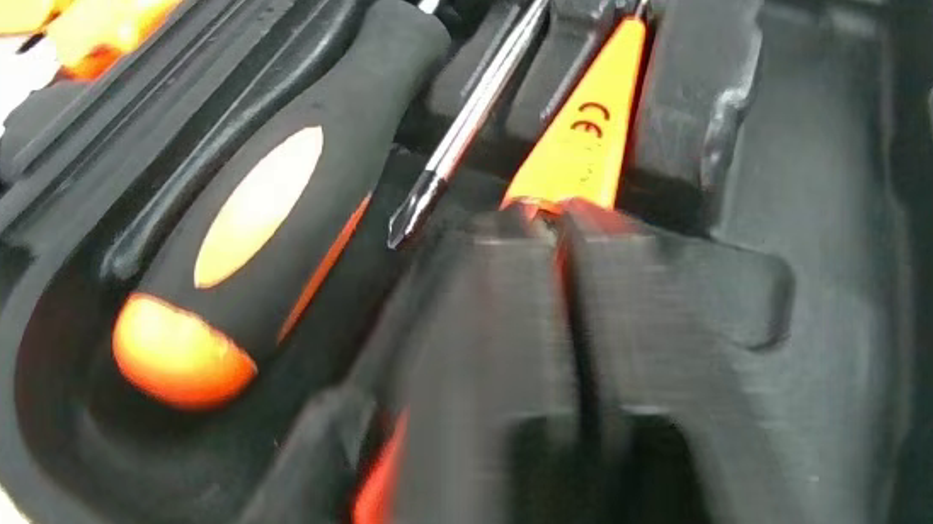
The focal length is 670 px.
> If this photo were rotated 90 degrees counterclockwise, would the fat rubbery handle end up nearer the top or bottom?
Bottom.
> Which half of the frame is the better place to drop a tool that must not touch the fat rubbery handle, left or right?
Right.
